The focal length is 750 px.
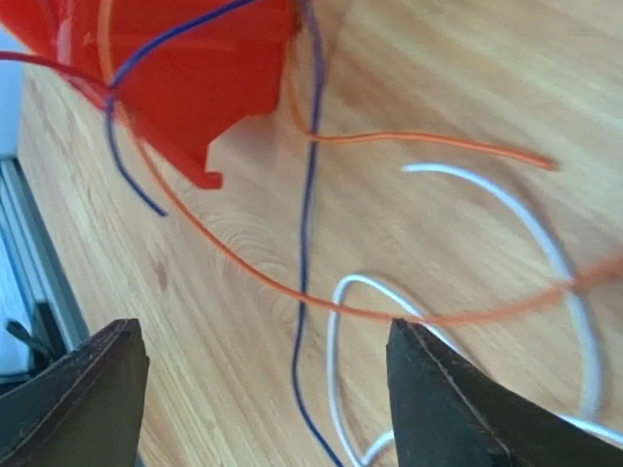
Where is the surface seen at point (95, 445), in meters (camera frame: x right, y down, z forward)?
(-0.031, 0.031, 0.106)

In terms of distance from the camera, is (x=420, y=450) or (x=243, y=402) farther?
(x=243, y=402)

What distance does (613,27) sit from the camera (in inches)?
6.02

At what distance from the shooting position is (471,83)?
7.33 inches

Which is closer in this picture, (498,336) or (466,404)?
(466,404)

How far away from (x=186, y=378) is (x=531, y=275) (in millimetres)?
217

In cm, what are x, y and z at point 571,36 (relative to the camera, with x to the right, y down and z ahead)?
(5.4, -4.1, 16.1)

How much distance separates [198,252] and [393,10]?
159mm

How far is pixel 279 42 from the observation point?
252mm

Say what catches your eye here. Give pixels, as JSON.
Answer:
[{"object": "orange cable", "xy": [365, 314]}, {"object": "white cable", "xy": [561, 269]}, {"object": "dark blue cable", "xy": [309, 185]}]

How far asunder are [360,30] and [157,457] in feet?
0.874

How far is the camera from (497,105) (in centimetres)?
17.9

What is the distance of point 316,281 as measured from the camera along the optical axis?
0.251 meters

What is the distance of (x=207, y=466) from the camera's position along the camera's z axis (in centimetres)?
33.8

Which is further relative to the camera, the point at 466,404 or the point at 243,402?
the point at 243,402

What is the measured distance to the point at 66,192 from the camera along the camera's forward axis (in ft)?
1.718

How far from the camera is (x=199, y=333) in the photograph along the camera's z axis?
337 mm

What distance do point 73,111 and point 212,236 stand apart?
24.4 centimetres
